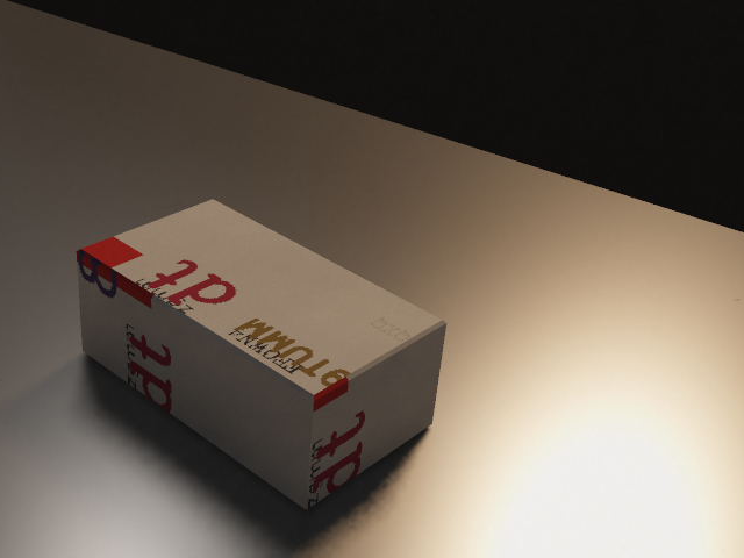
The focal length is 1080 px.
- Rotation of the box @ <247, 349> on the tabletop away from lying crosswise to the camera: 41°
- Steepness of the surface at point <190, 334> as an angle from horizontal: 90°
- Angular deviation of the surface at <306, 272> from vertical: 90°
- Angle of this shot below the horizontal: 31°
